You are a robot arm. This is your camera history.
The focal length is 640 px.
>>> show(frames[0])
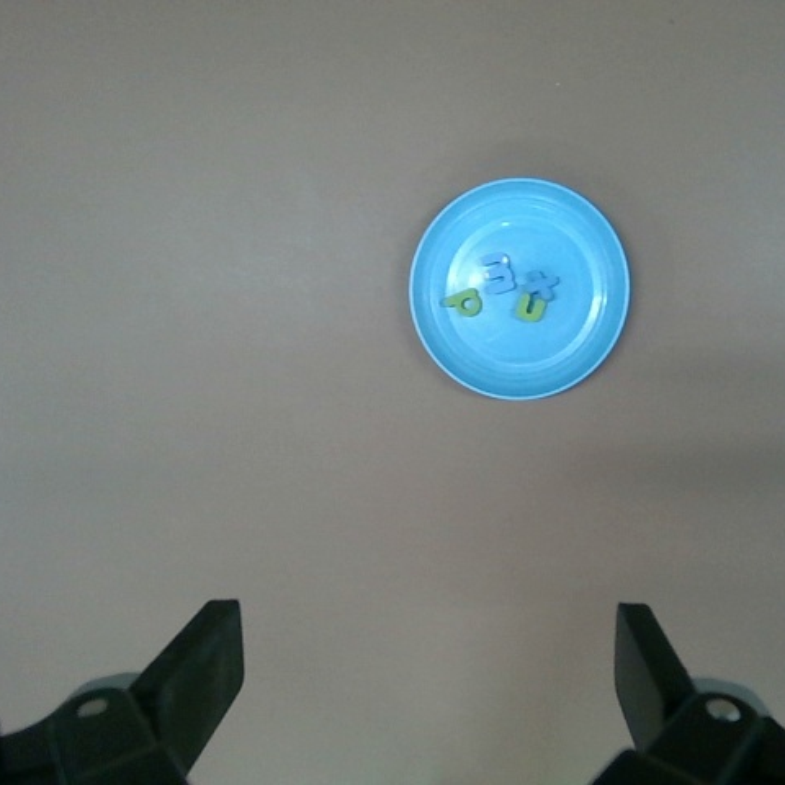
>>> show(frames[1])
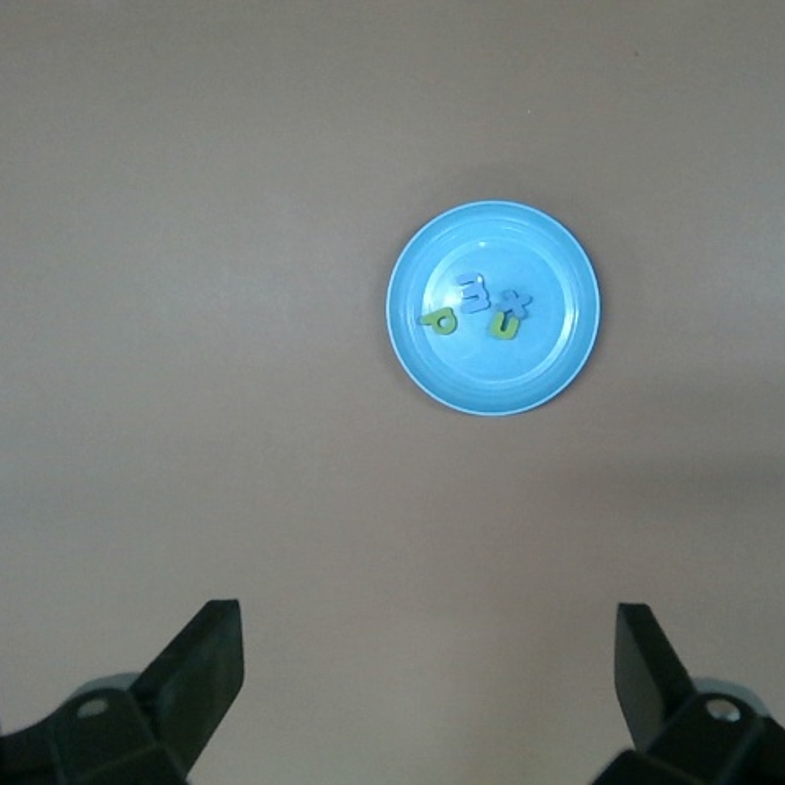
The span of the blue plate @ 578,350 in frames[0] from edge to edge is 20.2 cm.
